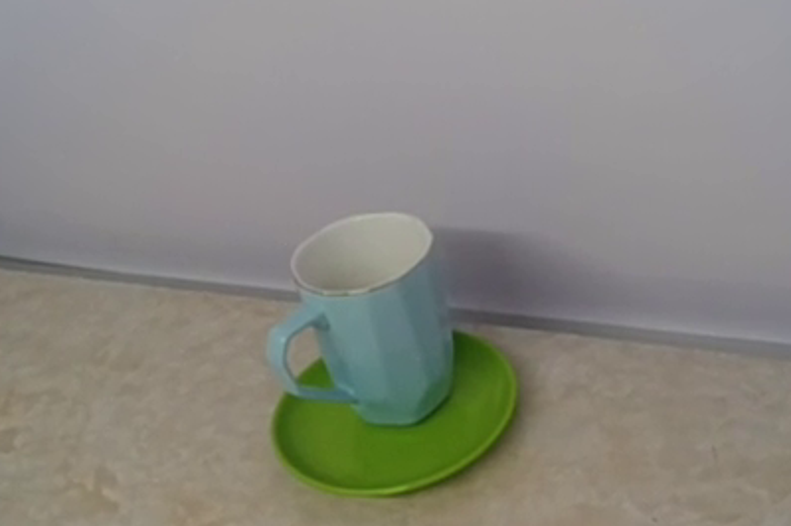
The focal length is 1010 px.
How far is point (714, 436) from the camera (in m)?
0.563
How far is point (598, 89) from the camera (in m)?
0.584
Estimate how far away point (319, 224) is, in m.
0.743
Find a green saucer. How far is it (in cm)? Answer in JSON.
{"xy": [333, 451], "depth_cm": 59.9}
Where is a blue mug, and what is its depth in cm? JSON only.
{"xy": [390, 315], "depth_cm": 54.6}
